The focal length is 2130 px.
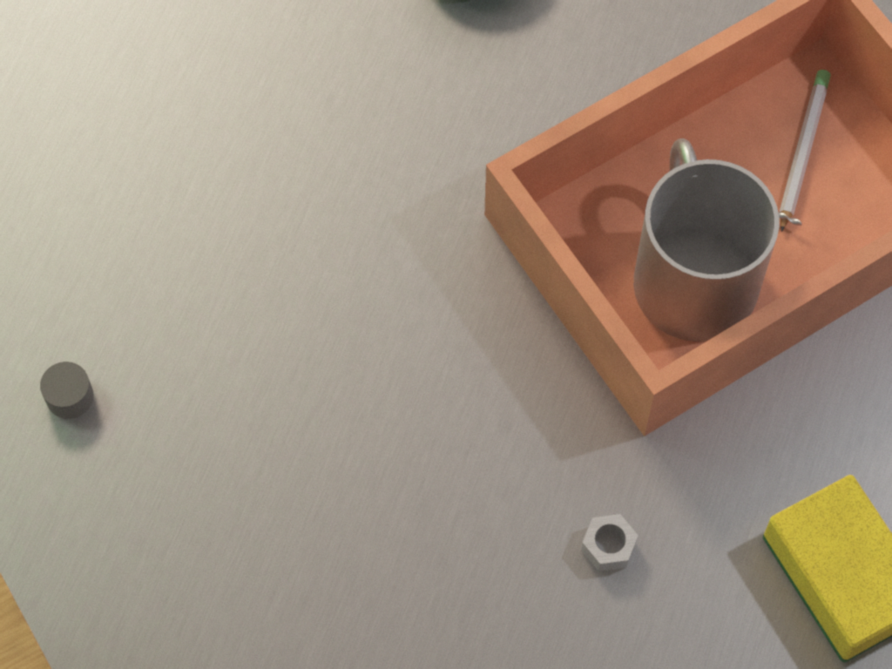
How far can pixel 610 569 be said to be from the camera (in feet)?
4.62

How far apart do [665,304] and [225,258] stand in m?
0.31

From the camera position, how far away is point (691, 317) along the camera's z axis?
1437 mm

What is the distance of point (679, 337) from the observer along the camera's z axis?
147.0cm

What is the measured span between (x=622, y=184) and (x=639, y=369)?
0.19 m

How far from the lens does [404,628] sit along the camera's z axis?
1.39 m

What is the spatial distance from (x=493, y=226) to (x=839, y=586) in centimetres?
35.4

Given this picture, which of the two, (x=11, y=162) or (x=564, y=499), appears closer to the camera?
(x=564, y=499)

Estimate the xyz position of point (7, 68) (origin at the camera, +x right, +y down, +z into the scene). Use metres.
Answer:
(-0.322, -0.195, 1.565)

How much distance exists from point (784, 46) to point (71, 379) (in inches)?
22.10

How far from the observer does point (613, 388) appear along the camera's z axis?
145.2 centimetres

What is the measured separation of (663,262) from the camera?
1391mm

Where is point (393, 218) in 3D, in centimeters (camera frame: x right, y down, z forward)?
(-3.7, -8.3, 151.4)

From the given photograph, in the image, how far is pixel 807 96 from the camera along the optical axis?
155.0 cm

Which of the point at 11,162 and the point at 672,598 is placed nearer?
the point at 672,598

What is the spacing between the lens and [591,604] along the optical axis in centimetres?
139.9
